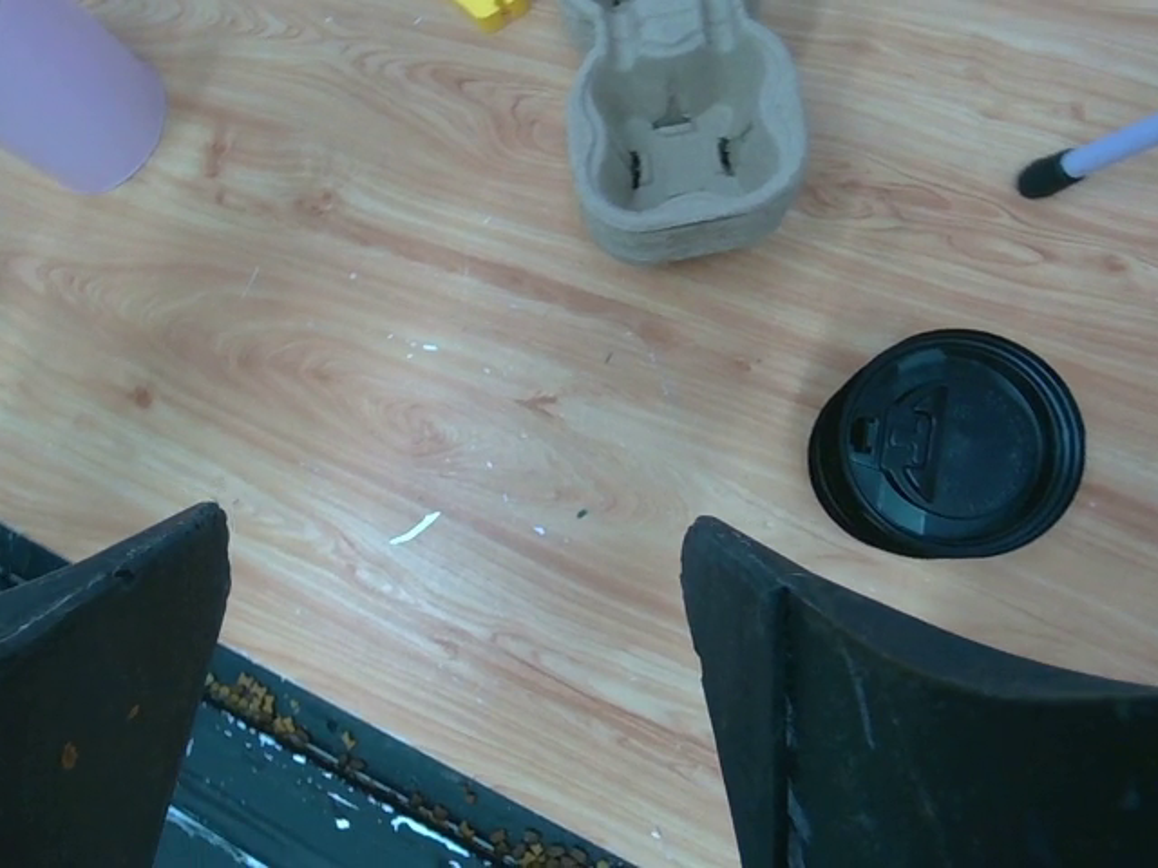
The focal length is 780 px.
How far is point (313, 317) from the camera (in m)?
0.484
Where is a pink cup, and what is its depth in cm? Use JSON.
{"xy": [15, 64], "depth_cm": 43.0}
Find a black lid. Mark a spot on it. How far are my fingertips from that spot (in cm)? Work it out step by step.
Where the fingertips would meet: at (453, 523), depth ~ 14.9 cm
Black lid: at (947, 434), depth ~ 32.1 cm
Ahead = object depth - fingertip depth = 32.1 - 14.9 = 17.2 cm
Right of the fingertips ~ 19.8 cm
Down from the fingertips ~ -1.6 cm
Straight-line distance = sqrt(ahead**2 + right**2 + down**2) = sqrt(17.2**2 + 19.8**2 + (-1.6)**2) = 26.3 cm
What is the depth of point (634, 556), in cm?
41.4
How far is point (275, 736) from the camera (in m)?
0.456
